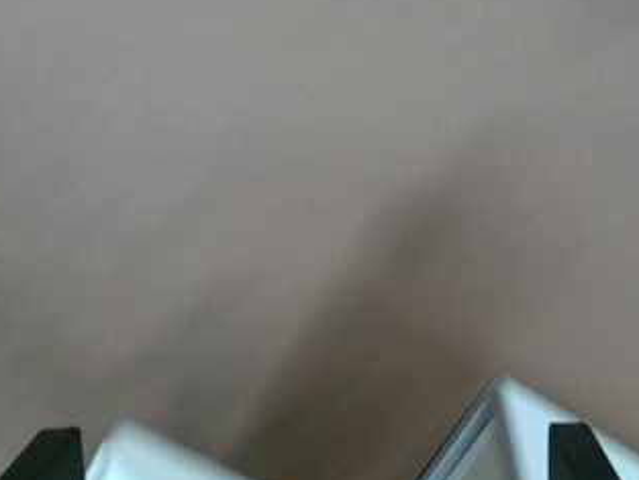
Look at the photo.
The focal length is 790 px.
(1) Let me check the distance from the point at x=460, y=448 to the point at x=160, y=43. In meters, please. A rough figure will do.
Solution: 0.25
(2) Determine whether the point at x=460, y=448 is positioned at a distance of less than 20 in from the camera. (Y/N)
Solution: Y.
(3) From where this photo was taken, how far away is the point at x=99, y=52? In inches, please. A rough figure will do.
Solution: 15
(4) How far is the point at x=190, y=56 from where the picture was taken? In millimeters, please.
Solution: 369
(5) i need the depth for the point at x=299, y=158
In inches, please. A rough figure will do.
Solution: 15
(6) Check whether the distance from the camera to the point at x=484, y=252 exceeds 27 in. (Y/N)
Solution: N.
